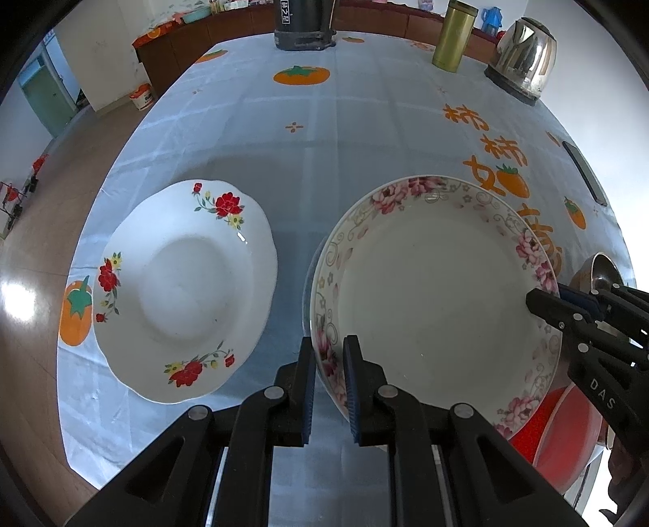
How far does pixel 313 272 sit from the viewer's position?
0.188 m

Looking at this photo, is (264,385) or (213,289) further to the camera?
(213,289)

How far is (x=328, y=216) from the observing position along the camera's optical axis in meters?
0.204

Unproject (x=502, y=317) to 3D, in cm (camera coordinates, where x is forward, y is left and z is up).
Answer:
(14.3, -12.4, -2.7)

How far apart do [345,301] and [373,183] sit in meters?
0.129

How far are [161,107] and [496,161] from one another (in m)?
0.533

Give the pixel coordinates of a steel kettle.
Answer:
(523, 61)

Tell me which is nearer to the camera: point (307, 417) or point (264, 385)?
point (307, 417)

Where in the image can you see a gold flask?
(452, 36)

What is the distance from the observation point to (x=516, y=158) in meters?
0.247

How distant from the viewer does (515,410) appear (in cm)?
11.2

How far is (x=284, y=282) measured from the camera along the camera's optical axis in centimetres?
18.5

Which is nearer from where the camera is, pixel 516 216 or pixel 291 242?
pixel 516 216

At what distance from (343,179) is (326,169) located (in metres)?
0.020

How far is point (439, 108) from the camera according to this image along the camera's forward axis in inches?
10.72

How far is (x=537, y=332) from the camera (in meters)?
0.129

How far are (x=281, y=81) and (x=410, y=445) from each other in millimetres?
430

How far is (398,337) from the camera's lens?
0.474 feet

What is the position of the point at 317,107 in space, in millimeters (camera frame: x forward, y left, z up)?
(259, 12, 215)

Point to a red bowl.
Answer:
(564, 437)

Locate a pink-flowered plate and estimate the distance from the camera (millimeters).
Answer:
[438,292], 150 millimeters
